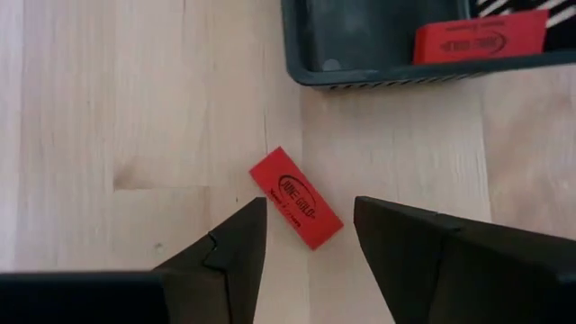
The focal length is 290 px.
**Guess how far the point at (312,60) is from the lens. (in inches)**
Depth: 5.8 inches.

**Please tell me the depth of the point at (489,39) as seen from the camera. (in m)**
Around 0.124 metres.

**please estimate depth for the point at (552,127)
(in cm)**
Roughly 14.8 centimetres from the viewpoint.

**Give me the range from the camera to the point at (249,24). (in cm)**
Around 15.0 centimetres.

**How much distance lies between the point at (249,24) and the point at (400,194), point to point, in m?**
0.115 metres

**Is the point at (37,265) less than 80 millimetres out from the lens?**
No

